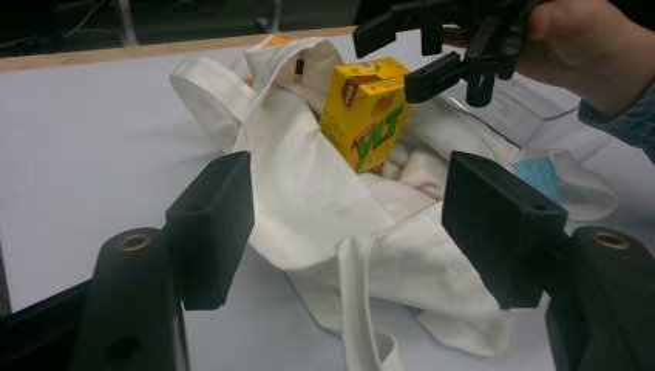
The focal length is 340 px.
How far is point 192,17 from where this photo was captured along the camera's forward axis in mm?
1963

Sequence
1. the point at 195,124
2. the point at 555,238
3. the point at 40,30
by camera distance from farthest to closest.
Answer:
the point at 40,30
the point at 195,124
the point at 555,238

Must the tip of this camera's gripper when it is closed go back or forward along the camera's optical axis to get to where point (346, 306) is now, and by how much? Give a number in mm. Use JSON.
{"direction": "forward", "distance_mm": 56}

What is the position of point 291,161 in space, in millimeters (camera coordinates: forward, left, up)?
(260, 28, 19)

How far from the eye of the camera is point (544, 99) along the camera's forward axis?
0.538 metres

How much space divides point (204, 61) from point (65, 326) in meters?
0.203

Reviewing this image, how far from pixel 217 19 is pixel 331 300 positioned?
2203mm

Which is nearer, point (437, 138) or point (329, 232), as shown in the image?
point (329, 232)

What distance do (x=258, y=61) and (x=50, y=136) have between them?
0.627 feet

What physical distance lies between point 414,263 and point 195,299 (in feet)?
0.490

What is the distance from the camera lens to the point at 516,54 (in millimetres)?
221

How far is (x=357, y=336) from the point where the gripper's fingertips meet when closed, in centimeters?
9.4

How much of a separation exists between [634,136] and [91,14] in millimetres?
2121

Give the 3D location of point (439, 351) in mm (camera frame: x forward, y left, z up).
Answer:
(233, -78, -116)

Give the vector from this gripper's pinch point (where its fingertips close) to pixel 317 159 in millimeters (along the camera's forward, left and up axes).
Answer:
(151, 13, 15)

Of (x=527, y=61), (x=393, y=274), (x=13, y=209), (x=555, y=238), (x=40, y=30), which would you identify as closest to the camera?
(x=555, y=238)

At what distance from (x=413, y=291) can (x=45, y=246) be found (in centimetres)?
24.4

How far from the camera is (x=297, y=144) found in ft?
0.879

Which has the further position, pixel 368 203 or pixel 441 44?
pixel 441 44

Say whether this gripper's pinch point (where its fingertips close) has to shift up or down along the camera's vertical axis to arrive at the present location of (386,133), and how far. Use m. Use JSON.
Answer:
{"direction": "up", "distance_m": 0.041}

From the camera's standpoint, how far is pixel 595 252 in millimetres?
64

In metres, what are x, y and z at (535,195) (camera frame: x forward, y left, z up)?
(0.080, -0.050, -0.002)

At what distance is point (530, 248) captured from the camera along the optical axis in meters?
0.076

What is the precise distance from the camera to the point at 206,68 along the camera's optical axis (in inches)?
8.90

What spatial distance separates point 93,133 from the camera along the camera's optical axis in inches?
11.76

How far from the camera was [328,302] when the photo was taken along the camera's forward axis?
234 mm

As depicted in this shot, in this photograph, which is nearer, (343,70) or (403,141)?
(343,70)
